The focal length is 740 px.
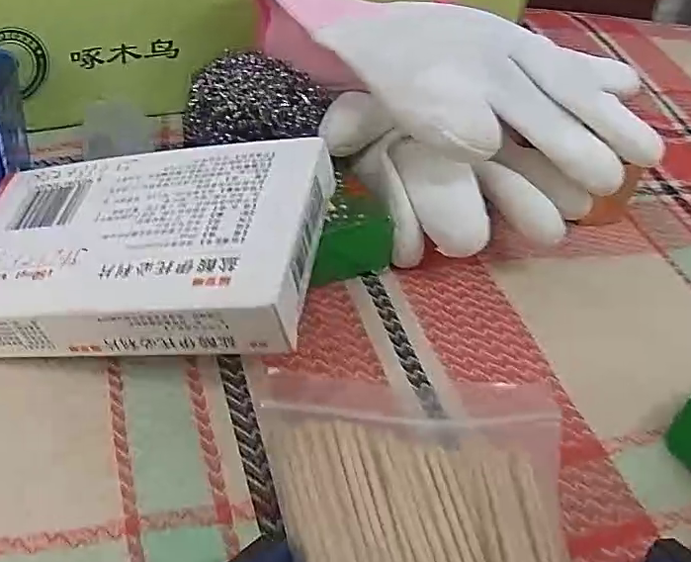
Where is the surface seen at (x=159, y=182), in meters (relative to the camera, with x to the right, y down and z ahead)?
(-0.054, -0.029, 0.208)

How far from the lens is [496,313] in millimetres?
230

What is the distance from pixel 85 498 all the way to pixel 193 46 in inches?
7.78

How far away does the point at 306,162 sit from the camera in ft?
0.669

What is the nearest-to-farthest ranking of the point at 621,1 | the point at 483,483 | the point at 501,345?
the point at 483,483 < the point at 501,345 < the point at 621,1

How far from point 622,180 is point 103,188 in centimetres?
17.6

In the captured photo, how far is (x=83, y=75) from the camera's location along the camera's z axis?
0.290 metres

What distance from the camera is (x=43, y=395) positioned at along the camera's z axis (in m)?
0.191

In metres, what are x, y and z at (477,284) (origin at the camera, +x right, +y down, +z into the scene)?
(0.044, 0.001, 0.240)

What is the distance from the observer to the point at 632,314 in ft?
0.776

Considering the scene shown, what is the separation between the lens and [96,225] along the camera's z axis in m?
0.200

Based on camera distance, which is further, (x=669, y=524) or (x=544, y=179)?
(x=544, y=179)

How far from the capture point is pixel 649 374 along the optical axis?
0.213m

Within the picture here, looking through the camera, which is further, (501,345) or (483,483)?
(501,345)

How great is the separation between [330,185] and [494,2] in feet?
0.514

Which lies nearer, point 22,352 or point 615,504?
point 615,504

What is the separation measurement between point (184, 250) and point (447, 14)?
137 mm

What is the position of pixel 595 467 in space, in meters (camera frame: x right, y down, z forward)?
(0.066, 0.049, 0.183)

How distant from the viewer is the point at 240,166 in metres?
0.207

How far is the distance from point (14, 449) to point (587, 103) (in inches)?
8.53

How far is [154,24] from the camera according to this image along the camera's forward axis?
11.18 inches

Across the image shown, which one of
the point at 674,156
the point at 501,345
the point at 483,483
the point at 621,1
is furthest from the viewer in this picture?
the point at 621,1

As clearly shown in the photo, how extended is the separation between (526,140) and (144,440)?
0.524 feet
